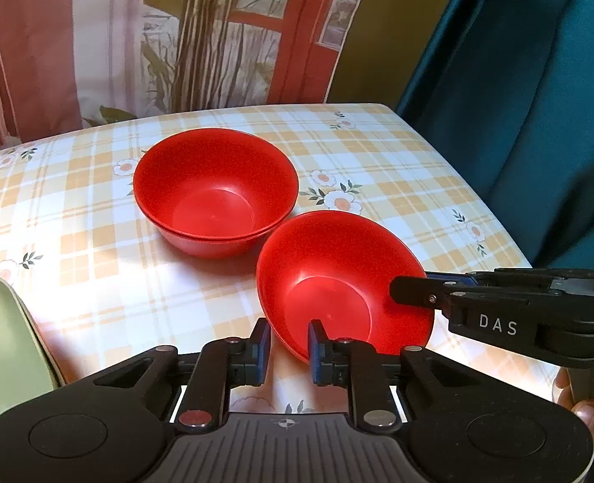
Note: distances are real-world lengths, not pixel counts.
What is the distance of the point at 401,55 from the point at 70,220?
636 mm

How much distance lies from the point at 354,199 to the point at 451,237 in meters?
0.121

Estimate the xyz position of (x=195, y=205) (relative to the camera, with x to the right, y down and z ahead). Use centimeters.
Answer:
(-8.4, -3.0, 25.0)

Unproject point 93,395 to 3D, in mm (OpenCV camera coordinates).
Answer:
(-50, 37, 58)

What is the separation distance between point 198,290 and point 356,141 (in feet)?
0.946

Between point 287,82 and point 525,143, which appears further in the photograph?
point 287,82

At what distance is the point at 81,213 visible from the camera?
0.733 ft

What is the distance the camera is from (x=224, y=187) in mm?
268

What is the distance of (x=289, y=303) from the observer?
212mm

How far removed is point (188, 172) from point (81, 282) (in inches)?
4.89

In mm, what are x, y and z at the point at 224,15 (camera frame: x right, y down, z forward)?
(-91, -297, 324)

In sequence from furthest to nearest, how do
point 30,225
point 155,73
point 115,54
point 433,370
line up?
1. point 155,73
2. point 115,54
3. point 30,225
4. point 433,370

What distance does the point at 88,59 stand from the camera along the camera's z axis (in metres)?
0.291

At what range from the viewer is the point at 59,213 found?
0.711 feet

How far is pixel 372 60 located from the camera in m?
0.517

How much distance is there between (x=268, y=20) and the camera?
350 millimetres

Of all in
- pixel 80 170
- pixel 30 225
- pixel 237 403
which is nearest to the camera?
pixel 237 403

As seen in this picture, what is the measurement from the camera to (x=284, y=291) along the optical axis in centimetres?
21.2

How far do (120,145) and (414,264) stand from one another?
0.305 metres

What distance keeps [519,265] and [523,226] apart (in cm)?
6.0

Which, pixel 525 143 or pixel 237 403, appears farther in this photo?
pixel 525 143

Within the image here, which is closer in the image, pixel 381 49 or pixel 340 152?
pixel 340 152

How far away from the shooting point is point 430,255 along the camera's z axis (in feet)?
0.968
